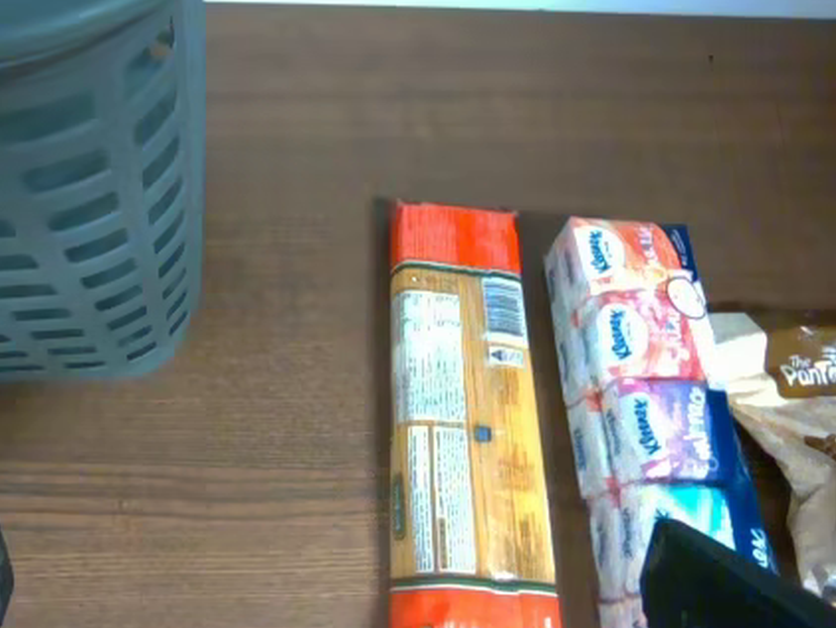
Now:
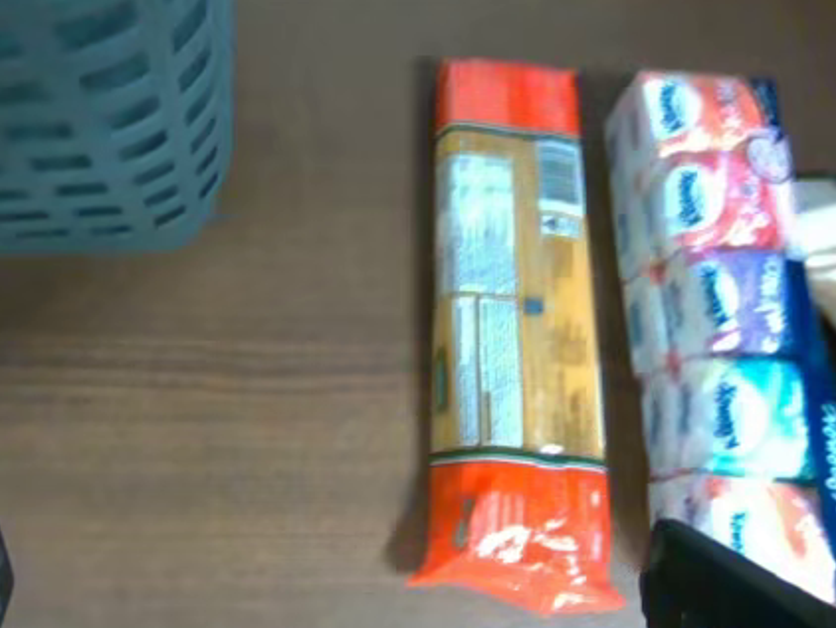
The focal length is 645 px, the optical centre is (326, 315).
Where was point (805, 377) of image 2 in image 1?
[731, 503]
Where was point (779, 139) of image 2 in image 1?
[695, 279]
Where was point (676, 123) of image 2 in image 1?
[605, 265]
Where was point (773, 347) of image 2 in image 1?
[702, 473]
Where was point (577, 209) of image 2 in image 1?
[521, 339]
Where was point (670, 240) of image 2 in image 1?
[605, 371]
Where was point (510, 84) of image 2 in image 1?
[456, 225]
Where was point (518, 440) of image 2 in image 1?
[472, 567]
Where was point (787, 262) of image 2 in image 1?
[709, 392]
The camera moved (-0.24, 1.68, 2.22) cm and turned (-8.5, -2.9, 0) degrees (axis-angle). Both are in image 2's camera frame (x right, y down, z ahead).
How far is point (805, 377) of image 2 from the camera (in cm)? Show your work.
In image 1: (731, 503)
Lens distortion: small
With the camera's turn undone = (731, 503) rotated by (8.5, 2.9, 0) degrees = (764, 407)
Parallax in x = 764 − 805 = -41 px
Pixels from centre = 764 − 326 = 438 px
Depth = (focal length × move right − pixels from centre × move ahead) / parallax = (645 × (-0.24) − 438 × 2.22) / (-41) = (-154.8 − 972.36) / (-41) = -1127.16 / (-41) = 27.5 cm
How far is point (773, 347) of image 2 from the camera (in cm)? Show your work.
In image 1: (702, 473)
Lens distortion: small
With the camera's turn undone = (702, 473) rotated by (8.5, 2.9, 0) degrees = (737, 378)
Parallax in x = 737 − 773 = -36 px
Pixels from centre = 737 − 326 = 411 px
Depth = (focal length × move right − pixels from centre × move ahead) / parallax = (645 × (-0.24) − 411 × 2.22) / (-36) = (-154.8 − 912.42) / (-36) = -1067.22 / (-36) = 29.6 cm
